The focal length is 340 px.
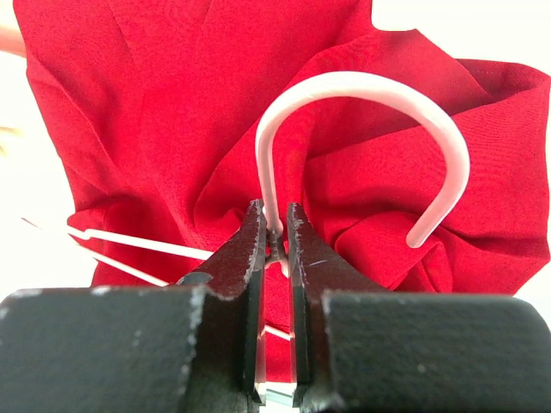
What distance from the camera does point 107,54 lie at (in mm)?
238

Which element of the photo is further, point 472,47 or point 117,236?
point 117,236

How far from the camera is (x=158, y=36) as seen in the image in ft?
0.745

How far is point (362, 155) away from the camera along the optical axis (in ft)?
0.753

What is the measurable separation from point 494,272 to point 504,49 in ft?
0.486

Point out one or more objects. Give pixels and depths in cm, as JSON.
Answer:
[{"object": "skirt", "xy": [156, 113], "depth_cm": 24.8}, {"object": "hook", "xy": [362, 82], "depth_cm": 9.4}]

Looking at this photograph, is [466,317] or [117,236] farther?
[117,236]

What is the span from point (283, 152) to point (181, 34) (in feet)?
0.344

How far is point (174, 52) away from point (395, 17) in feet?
0.486

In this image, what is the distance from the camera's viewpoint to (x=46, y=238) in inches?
15.39

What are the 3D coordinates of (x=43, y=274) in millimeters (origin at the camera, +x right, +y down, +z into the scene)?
(-290, 80, 409)

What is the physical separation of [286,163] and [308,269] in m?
0.142

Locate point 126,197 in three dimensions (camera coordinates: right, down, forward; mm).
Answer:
(-136, -10, 300)

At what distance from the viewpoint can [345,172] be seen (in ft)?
0.773

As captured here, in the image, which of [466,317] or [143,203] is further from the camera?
[143,203]

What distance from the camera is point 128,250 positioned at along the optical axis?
1.009 ft

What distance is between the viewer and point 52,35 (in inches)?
8.72

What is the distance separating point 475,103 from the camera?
212 mm
